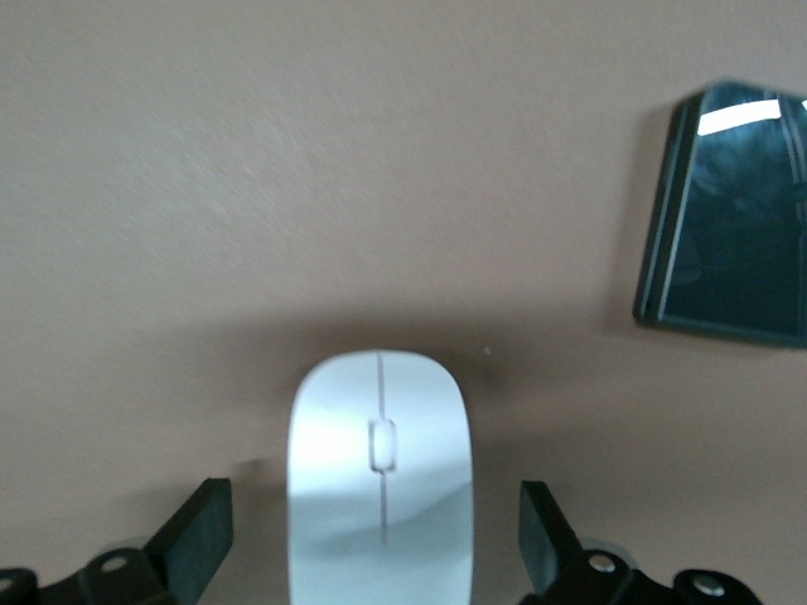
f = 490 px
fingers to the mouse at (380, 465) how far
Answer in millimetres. approximately 18 millimetres
